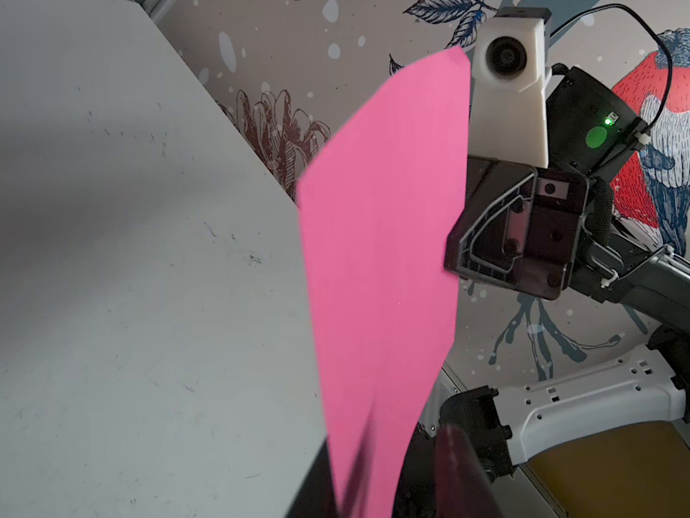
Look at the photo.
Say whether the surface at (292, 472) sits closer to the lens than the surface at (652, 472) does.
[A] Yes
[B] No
[A]
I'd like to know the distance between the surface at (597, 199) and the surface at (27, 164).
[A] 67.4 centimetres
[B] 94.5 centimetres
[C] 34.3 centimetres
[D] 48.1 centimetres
[D]
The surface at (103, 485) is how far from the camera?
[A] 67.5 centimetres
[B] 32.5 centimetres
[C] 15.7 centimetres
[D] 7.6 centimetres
[B]
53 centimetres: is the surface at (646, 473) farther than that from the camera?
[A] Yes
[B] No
[A]
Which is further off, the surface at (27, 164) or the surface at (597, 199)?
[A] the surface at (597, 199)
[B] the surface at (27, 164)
[B]
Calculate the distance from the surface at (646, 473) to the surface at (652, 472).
1.1 centimetres.
